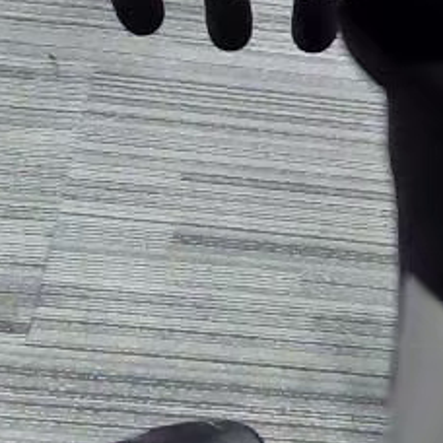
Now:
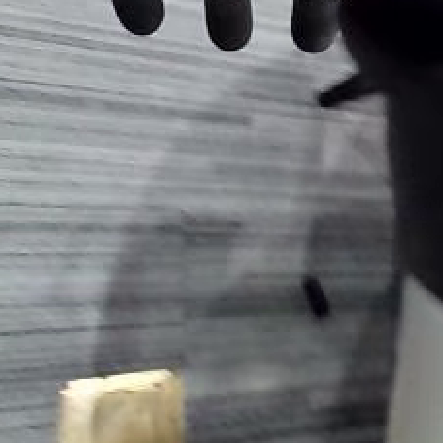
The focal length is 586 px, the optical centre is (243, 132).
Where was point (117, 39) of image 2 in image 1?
hidden
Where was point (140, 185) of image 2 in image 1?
out of view
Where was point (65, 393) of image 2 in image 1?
out of view
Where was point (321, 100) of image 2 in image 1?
out of view
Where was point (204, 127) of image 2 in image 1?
out of view
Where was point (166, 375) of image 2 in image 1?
out of view
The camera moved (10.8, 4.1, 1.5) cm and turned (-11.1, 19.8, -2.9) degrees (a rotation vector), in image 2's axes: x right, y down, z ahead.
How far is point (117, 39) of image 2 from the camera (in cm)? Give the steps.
Same point in image 1: hidden, so can't triangulate
Estimated depth ≈ 64.4 cm
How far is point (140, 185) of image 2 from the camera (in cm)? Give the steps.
Same point in image 1: out of view, so can't triangulate
Estimated depth ≈ 61.1 cm
